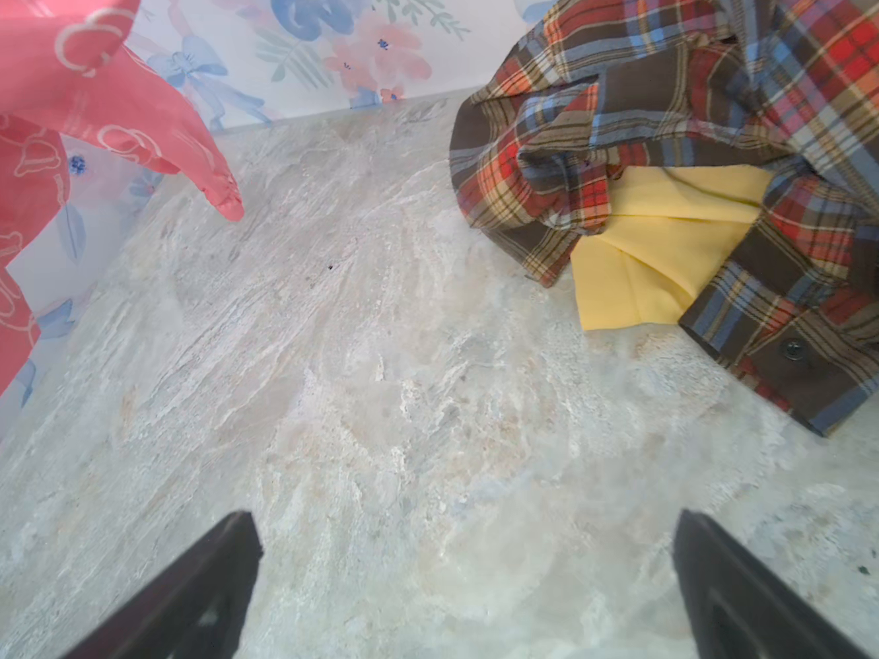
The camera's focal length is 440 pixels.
### How far must I translate sideways so my jaws align with the plaid shirt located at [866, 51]? Reply in plain English.
Probably 0.178 m right.

### Do I correct left or right to get aligned with the cloth located at [681, 213]? Reply in plain English.
Looks like right.

### What is the remaining forward travel for the fingers to reach the plaid shirt? Reply in plain English.
Approx. 0.151 m.

